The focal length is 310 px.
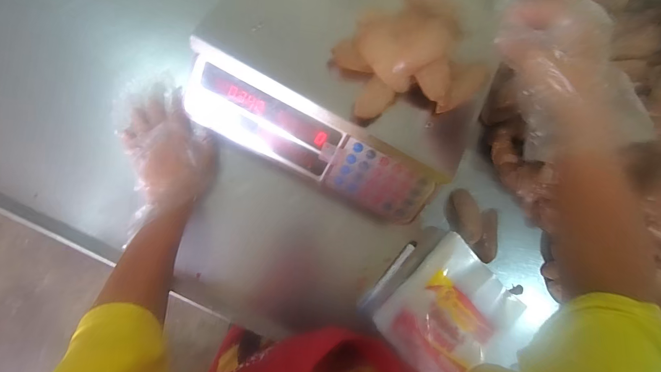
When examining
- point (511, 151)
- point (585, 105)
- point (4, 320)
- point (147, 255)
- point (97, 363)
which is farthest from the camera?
point (4, 320)

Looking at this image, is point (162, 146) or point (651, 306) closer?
point (651, 306)

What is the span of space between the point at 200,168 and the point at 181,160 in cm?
2.7

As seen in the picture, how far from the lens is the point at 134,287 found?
322 mm

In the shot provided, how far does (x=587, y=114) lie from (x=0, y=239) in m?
1.709

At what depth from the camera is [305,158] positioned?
1.342 feet

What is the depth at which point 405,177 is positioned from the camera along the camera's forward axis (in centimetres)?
39.3

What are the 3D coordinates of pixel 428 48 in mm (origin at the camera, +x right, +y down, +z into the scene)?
(110, -154, 341)

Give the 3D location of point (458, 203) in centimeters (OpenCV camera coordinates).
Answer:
(20.4, 2.7, 48.6)

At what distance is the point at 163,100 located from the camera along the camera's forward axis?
439mm

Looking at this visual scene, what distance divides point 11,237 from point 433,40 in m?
1.576

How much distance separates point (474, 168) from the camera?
516 mm

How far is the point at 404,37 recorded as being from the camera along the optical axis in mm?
343

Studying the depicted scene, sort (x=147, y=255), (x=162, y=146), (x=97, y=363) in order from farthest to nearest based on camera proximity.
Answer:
(x=162, y=146) → (x=147, y=255) → (x=97, y=363)

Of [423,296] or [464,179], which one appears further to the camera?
[464,179]

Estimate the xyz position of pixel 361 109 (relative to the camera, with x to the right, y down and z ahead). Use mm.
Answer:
(36, -88, 351)

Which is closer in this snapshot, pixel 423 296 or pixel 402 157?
pixel 402 157

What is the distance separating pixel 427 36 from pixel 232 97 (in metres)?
0.244

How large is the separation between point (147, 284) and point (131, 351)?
8.6cm

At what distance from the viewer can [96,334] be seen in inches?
10.38

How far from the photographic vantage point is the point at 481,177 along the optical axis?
516 mm

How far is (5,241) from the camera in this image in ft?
3.726
